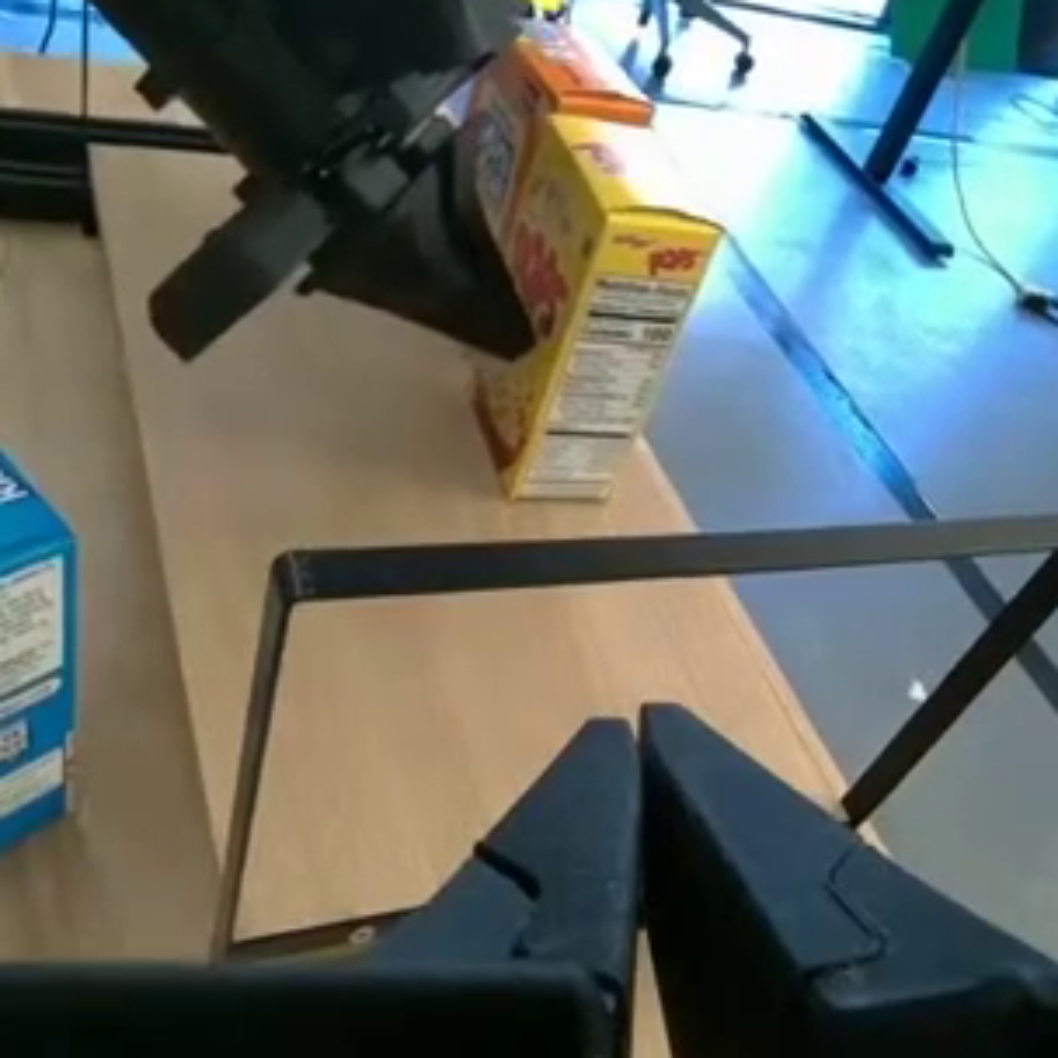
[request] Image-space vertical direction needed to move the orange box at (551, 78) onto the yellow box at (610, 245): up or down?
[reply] down
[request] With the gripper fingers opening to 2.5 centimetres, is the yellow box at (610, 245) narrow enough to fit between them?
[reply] no
